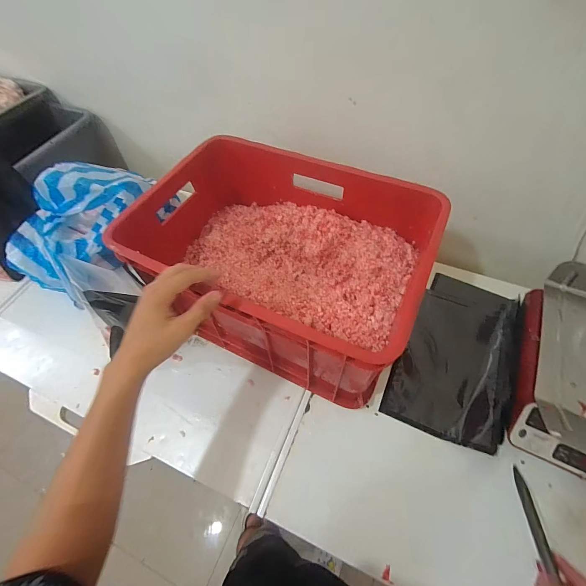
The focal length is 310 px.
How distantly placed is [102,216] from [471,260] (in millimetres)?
906

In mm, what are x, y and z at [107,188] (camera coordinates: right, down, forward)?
(-379, -213, 623)

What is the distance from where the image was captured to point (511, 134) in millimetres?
600

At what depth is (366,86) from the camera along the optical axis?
2.238ft

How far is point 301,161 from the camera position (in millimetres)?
624

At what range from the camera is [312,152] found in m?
0.816

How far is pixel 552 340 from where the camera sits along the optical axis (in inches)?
20.99

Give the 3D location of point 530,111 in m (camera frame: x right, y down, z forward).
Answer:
(0.433, -0.332, 0.557)

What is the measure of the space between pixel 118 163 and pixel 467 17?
107.9 cm

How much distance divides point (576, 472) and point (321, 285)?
0.539m

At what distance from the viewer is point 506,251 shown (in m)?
0.732

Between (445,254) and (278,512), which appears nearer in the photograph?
(278,512)

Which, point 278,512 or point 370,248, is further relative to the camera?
point 370,248

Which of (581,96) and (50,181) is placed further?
(50,181)

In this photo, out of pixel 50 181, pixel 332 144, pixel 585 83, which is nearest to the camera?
pixel 585 83

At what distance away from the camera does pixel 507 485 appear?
492 millimetres

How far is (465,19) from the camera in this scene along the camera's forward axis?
53.6 centimetres

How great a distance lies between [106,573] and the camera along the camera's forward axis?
3.920 feet

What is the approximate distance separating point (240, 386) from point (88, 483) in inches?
12.67

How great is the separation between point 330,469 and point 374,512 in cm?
9.5

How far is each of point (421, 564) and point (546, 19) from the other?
2.852 feet

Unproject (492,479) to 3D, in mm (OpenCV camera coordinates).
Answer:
(329, 308, 503)

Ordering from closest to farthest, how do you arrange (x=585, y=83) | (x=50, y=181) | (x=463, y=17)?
(x=585, y=83)
(x=463, y=17)
(x=50, y=181)
